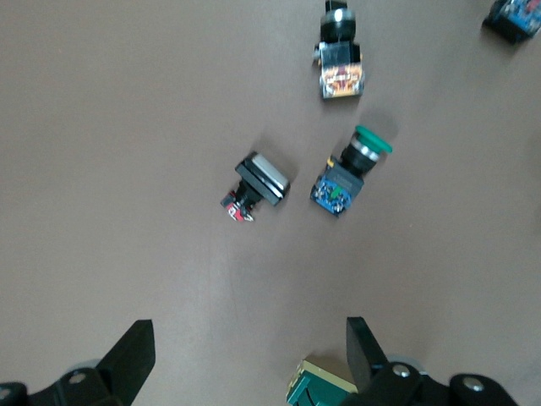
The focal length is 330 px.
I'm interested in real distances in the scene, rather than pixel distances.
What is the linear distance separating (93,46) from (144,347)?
0.983 feet

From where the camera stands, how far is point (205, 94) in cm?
31.0

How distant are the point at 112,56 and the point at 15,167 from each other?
17.0 cm

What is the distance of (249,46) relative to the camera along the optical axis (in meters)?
0.29

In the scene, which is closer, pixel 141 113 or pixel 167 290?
pixel 141 113

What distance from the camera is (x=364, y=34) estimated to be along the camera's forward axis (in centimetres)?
28.0

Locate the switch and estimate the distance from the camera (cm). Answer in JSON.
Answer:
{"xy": [317, 386], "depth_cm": 34.6}

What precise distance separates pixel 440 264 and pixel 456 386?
25.6cm

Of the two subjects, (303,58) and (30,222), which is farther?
(30,222)

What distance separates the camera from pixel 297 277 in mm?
347

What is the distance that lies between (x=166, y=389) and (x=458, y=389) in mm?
408

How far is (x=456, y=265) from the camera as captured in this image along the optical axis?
323mm

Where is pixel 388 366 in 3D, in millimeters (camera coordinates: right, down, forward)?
(39, 54, 108)

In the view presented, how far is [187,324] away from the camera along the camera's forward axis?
380 millimetres

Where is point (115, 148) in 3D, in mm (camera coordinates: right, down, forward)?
(-162, -58, 336)

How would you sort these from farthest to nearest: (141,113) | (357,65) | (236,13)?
(141,113) → (236,13) → (357,65)

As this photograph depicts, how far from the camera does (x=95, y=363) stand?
1.355 feet

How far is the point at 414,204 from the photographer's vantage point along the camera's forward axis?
12.29 inches
